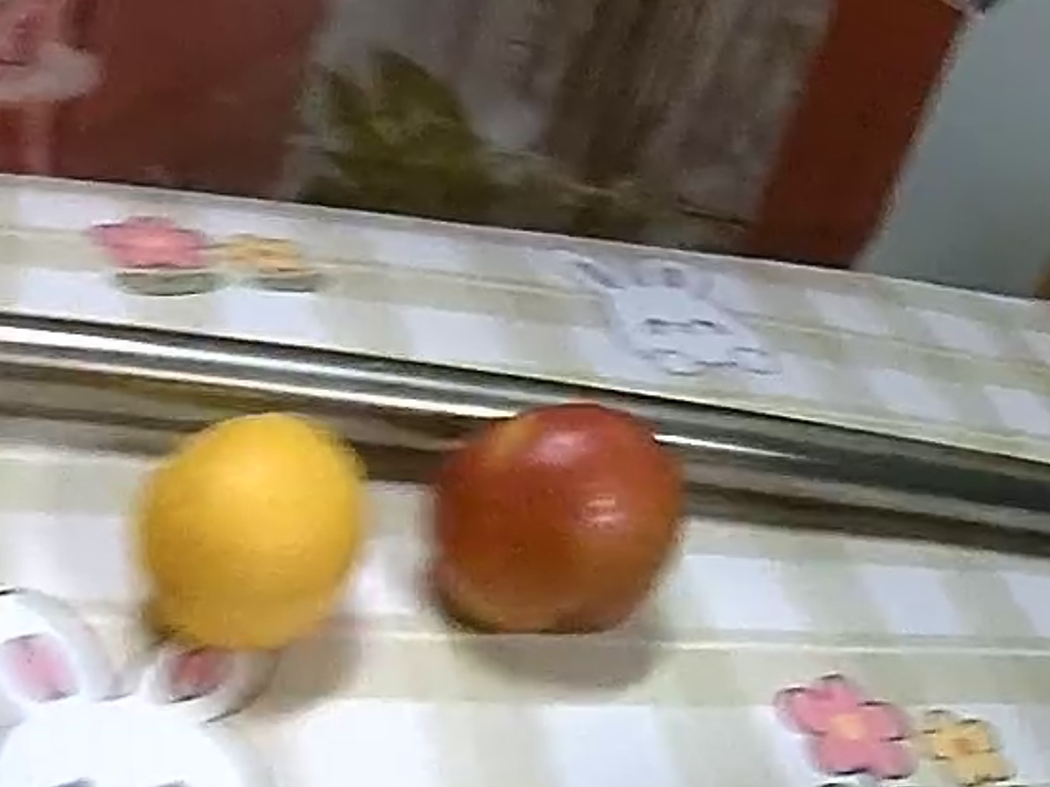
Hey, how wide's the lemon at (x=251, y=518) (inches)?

About 2.1 inches.

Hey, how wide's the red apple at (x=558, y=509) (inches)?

About 2.5 inches.

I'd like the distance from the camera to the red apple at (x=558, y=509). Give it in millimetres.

I'd say 359 millimetres.

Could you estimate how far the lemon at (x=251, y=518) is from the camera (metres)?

It's 0.325 metres away.

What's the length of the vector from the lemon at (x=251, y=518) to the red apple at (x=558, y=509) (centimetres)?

It comes to 8.1 centimetres.

